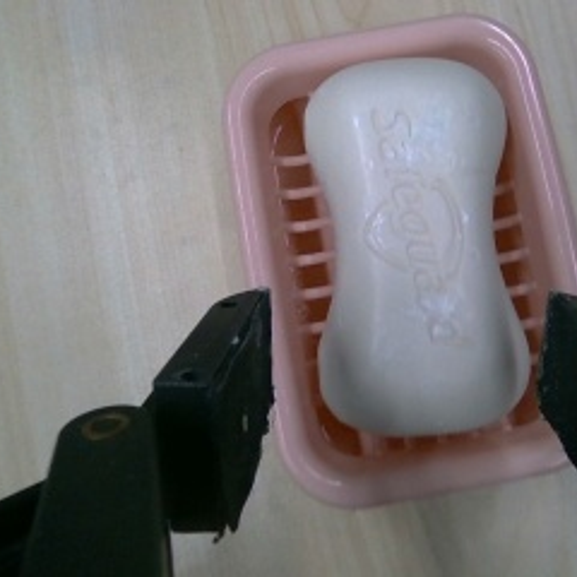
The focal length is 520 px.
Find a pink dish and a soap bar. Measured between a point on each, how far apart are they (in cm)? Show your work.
Pink dish: at (361, 470), depth ≈ 13.2 cm
Soap bar: at (424, 349), depth ≈ 11.7 cm
Gap across the image ≈ 3.5 cm
Depth gap = 13.2 - 11.7 = 1.5 cm
Straight-line distance = √(gap across the image² + depth gap²) = √(3.5² + 1.5²) = 3.8 cm
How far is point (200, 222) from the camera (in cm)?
16.8
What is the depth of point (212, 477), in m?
0.070
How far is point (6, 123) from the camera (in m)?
0.171
